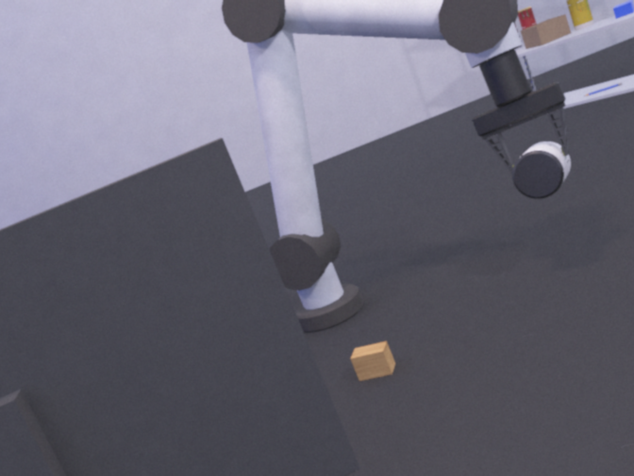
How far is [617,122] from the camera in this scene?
1.938 m

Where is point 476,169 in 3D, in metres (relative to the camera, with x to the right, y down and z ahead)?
(0.465, -0.199, 2.043)

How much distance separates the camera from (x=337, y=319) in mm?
1261

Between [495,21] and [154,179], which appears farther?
[495,21]

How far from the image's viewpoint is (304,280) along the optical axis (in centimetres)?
125.6

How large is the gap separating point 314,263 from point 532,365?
46.3 cm

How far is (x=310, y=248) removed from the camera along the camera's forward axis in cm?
122.8

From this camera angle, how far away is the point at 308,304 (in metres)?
1.295

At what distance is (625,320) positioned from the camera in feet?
2.963

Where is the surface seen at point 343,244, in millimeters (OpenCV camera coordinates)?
(69, 16, 1806)

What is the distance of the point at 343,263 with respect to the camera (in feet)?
5.350

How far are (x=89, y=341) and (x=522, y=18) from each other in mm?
2368

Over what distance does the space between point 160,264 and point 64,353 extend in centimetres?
11.5

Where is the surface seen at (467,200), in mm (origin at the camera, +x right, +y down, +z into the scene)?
(376, -93, 1752)

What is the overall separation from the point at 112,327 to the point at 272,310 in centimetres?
14.2

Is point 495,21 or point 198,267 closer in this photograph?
point 198,267

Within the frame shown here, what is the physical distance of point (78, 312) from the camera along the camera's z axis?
0.591 metres

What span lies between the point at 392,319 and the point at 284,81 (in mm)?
444

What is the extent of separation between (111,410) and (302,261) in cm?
66.1

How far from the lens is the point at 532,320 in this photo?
998mm
